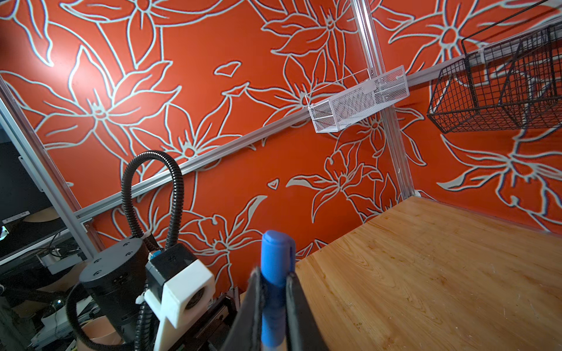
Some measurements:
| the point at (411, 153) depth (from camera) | 72 centimeters |
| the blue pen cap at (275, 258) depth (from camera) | 9 centimeters |
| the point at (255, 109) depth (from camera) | 63 centimeters |
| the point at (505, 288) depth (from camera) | 37 centimeters |
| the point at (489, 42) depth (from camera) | 42 centimeters |
